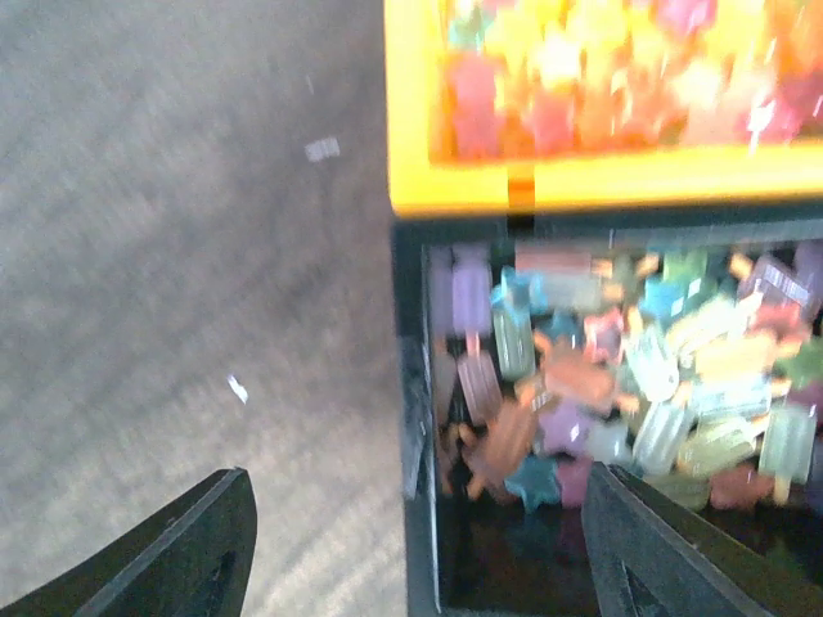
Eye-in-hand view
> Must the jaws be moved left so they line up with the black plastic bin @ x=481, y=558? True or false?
False.
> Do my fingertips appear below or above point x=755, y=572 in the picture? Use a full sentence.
In the picture, the fingertips are above point x=755, y=572.
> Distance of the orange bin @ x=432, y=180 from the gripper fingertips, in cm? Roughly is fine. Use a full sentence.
The orange bin @ x=432, y=180 is located 8 centimeters from the end effector's fingertips.
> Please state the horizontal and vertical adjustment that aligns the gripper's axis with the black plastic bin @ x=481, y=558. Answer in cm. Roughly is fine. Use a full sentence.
Move the gripper 2 centimeters to the right and 8 centimeters down.
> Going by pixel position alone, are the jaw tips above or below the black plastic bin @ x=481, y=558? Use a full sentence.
The jaw tips appear above the black plastic bin @ x=481, y=558 in the picture.
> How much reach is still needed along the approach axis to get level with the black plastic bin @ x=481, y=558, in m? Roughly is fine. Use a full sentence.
The gripper's remaining advance to be level with the black plastic bin @ x=481, y=558 is 0.05 meters.
